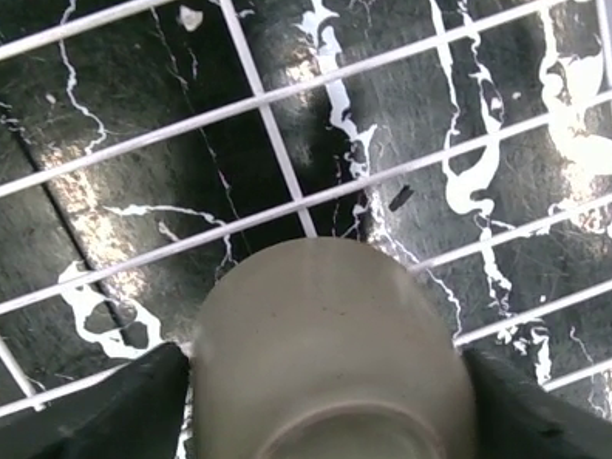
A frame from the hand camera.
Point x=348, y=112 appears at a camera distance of 19 centimeters.
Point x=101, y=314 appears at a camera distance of 20 centimeters.
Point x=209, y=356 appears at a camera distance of 13 centimeters.
